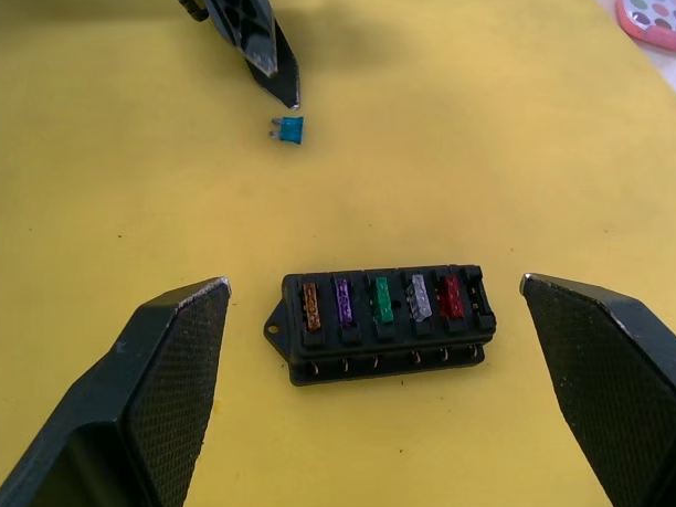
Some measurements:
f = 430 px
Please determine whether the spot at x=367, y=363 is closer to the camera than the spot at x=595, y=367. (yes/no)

no

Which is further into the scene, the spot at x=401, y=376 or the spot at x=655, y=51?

spot at x=655, y=51

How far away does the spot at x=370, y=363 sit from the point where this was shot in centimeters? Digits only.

19.1

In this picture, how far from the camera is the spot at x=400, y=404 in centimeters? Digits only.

20.4

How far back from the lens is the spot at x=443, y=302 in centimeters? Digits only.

19.3

